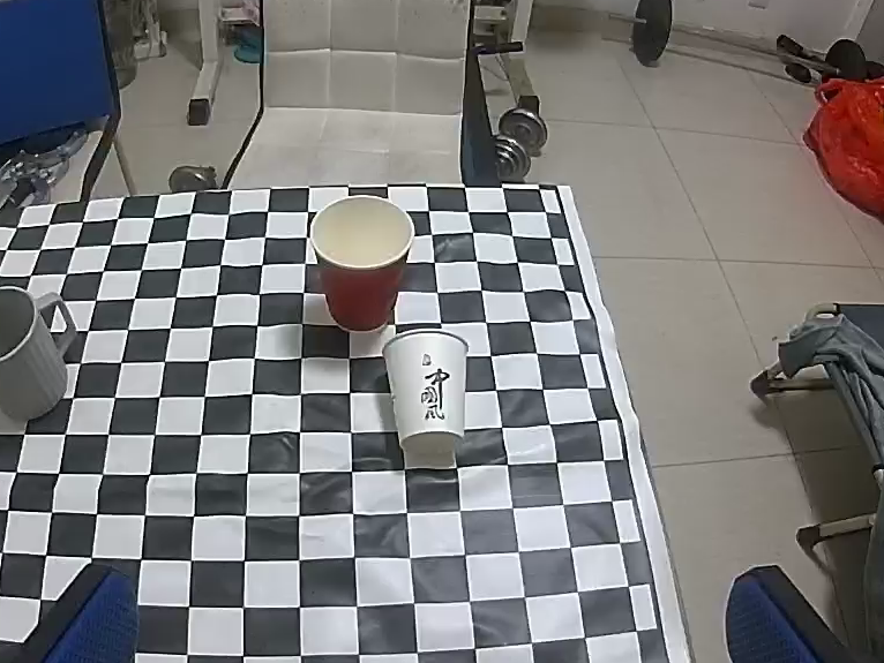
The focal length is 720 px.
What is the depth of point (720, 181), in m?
2.098
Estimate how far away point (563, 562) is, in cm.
58.3
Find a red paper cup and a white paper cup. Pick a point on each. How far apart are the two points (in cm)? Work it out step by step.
Red paper cup: pixel (361, 233), depth ≈ 62.4 cm
White paper cup: pixel (425, 363), depth ≈ 60.6 cm
Gap in the image plane ≈ 12.9 cm
Depth gap = 62.4 − 60.6 = 1.8 cm
Straight-line distance = √(gap in the image plane² + depth gap²) = √(12.9² + 1.8²) = 13.0 cm
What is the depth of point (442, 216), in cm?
80.0
